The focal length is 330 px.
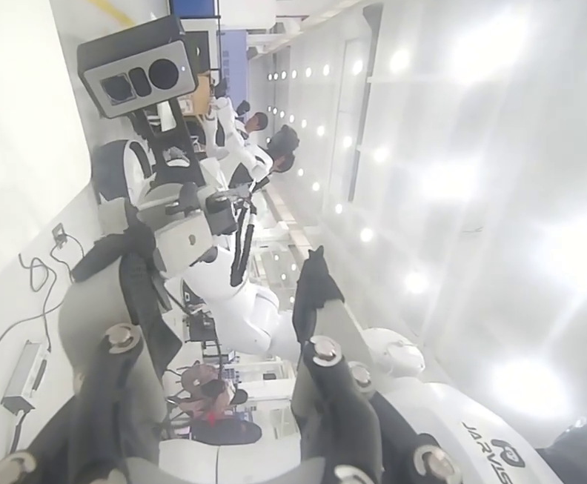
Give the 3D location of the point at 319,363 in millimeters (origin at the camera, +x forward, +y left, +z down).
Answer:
(87, -6, 33)

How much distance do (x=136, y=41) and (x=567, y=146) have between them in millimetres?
4961

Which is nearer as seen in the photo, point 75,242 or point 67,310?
point 67,310

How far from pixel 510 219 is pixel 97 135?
15.317ft

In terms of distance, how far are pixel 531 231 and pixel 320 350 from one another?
5079 millimetres

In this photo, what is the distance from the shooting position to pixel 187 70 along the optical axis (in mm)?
201

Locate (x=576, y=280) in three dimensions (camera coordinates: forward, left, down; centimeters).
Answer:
(404.2, -286.8, 44.9)

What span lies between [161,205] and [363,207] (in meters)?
6.935

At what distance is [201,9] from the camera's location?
5.202 metres

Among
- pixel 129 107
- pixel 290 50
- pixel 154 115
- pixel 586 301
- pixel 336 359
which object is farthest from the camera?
pixel 290 50

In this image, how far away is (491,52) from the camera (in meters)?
4.883

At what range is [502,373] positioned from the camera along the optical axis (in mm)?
4714

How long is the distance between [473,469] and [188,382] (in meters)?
4.133

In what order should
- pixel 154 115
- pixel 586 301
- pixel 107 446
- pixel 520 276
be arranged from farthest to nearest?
1. pixel 520 276
2. pixel 586 301
3. pixel 154 115
4. pixel 107 446

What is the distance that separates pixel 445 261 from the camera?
5.385 m

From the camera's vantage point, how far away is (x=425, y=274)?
18.667ft

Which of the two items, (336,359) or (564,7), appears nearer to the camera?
(336,359)

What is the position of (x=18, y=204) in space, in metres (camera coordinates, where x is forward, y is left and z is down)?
(0.349, 0.333, -0.046)

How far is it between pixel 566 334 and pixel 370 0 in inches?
241.31

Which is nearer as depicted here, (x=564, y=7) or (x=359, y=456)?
(x=359, y=456)

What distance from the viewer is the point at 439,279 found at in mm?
5491

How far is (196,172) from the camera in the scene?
10.19 inches

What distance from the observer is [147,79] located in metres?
0.194
